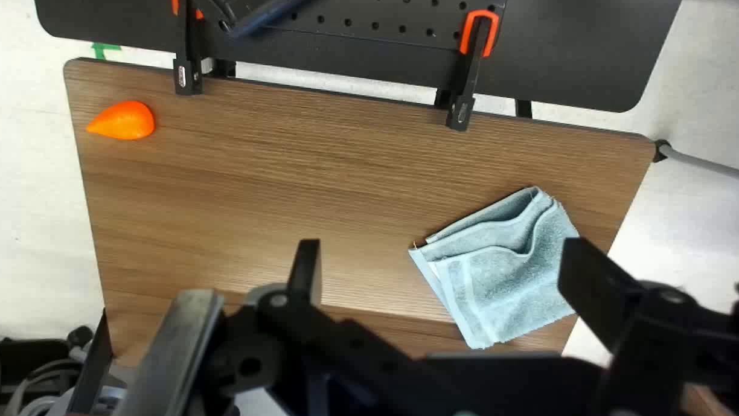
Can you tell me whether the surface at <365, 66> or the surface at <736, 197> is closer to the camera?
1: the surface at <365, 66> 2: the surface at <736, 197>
1
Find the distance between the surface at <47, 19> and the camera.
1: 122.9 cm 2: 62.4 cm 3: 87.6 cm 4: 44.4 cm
4
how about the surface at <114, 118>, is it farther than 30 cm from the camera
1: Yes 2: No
1
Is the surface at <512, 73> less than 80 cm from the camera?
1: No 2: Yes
2
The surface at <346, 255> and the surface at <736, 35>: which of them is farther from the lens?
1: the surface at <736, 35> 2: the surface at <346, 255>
1
